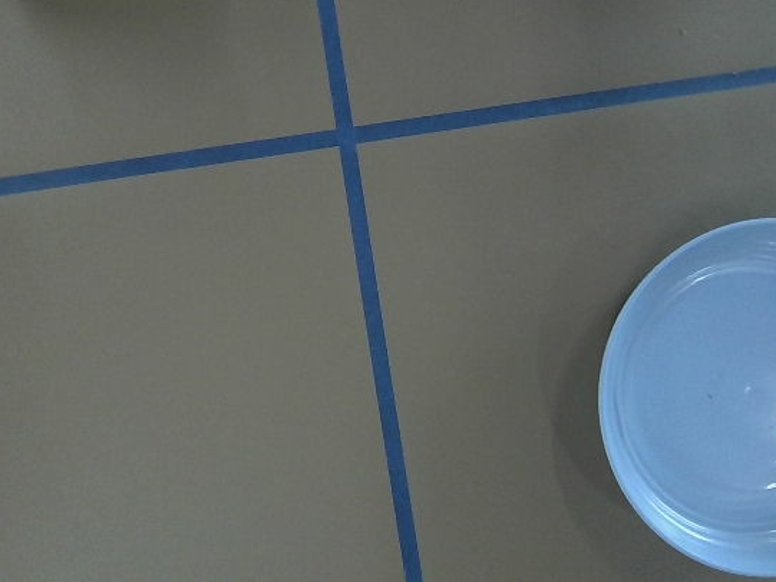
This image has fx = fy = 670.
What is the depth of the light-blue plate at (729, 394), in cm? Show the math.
Real size ≈ 19.4 cm
Opposite edges: (717, 228), (717, 568)
Size in pixels = 568 − 228 = 340 px
Depth = focal length × real size / size in pixels = 670 × 19.4 / 340 = 38.2 cm
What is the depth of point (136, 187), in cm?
38.1
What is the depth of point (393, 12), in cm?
38.5
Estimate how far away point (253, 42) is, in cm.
38.2
